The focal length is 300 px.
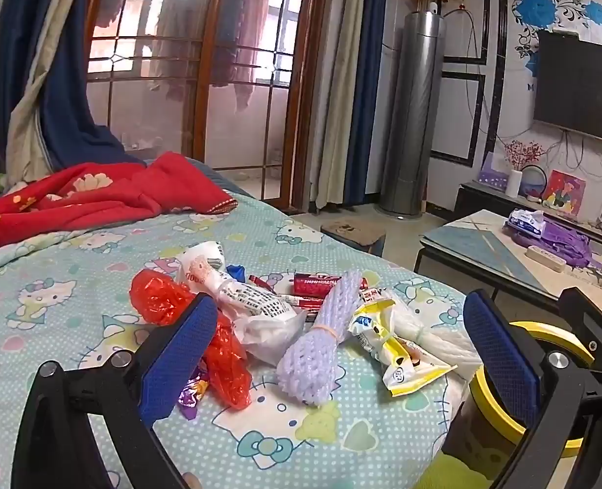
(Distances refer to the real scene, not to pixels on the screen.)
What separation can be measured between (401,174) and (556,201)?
4.262 feet

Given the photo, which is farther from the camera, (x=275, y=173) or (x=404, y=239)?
(x=275, y=173)

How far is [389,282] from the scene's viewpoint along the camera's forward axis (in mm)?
429

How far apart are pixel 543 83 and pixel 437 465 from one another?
2449mm

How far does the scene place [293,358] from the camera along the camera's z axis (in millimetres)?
233

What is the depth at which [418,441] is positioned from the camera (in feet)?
0.64

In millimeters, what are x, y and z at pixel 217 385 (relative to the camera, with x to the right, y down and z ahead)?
(-69, 114, 217)

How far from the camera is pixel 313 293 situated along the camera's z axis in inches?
14.87

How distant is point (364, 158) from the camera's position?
227.9cm

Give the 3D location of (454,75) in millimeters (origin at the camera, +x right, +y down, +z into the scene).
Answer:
(1298, -1452, 2055)

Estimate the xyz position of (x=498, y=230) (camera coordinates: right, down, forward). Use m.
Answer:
(0.844, -0.045, 1.096)

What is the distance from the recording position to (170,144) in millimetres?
1746

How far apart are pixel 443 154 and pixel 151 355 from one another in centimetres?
273.7

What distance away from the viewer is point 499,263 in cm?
80.9

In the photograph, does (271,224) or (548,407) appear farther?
(271,224)

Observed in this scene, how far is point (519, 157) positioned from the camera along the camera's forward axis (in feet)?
5.72

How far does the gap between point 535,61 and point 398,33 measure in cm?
123.7

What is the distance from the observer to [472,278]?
83.4cm

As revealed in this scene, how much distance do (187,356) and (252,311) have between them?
18.0cm

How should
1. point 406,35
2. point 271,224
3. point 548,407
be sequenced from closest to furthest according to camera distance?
point 548,407 → point 271,224 → point 406,35

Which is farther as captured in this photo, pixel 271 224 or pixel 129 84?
pixel 129 84

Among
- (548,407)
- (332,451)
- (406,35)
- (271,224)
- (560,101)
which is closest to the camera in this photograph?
(548,407)

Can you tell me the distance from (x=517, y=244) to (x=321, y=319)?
3.511ft
